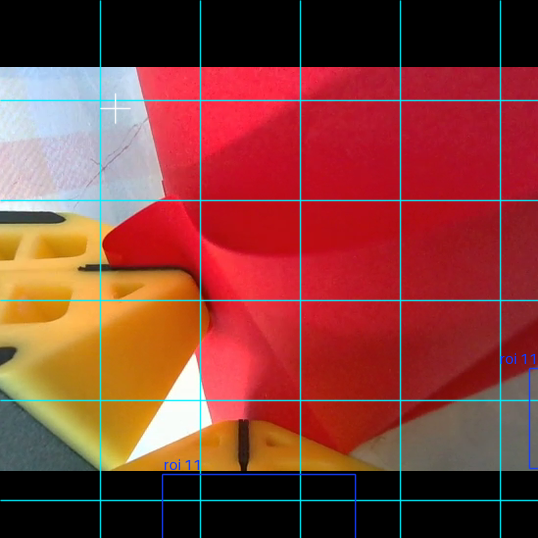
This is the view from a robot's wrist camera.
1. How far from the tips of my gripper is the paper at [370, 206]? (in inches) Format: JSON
{"result_in": 2.6}
